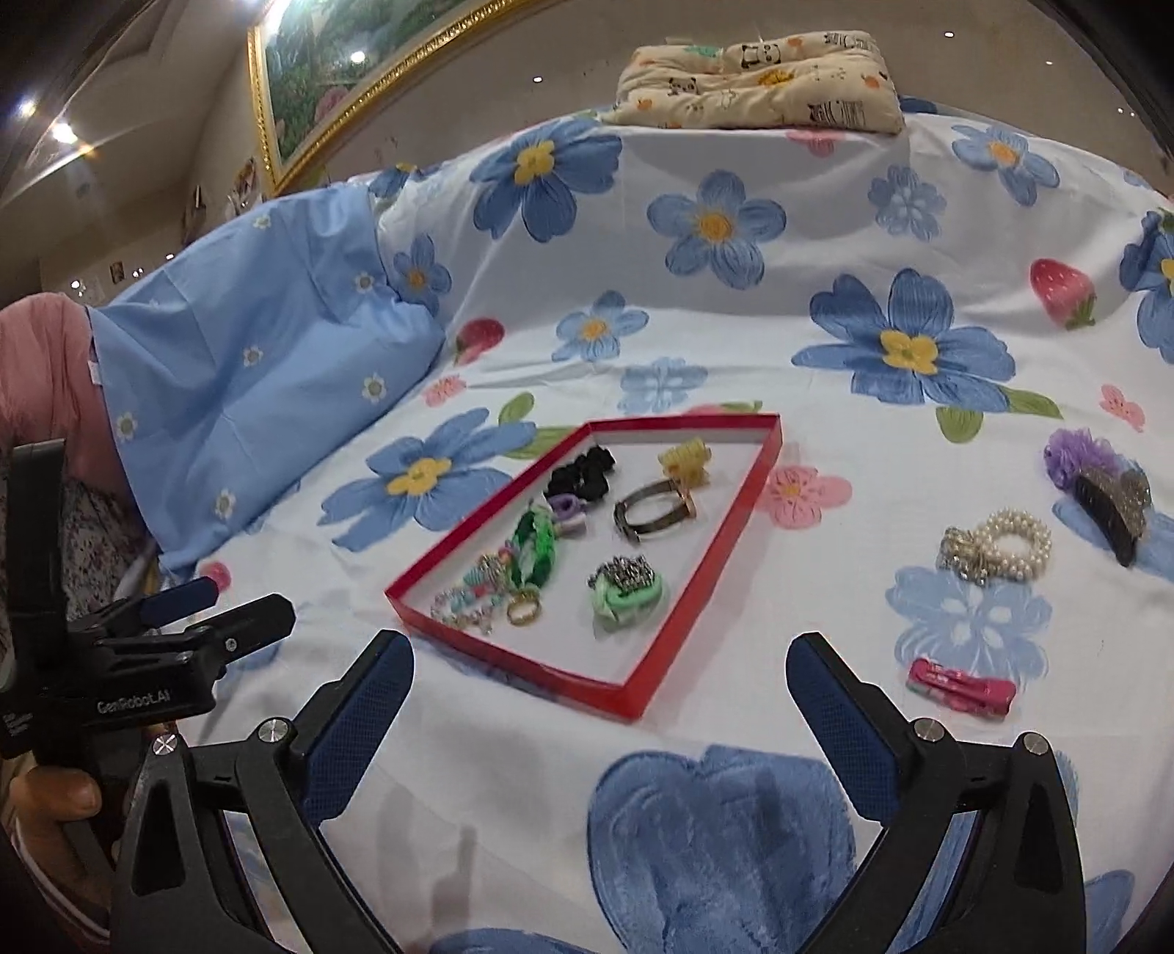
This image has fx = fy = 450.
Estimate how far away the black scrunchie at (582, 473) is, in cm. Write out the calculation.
Real span ~ 5.1 cm
Opposite edges: (553, 470), (607, 477)
Span in the image = sqrt((607 - 553)**2 + (477 - 470)**2) = 54 px
Distance from the camera = focal length * real span / span in the image = 450 * 5.1 / 54 = 42.5 cm
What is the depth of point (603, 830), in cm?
13.5
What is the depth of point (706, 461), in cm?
34.9
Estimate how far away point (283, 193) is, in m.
1.069
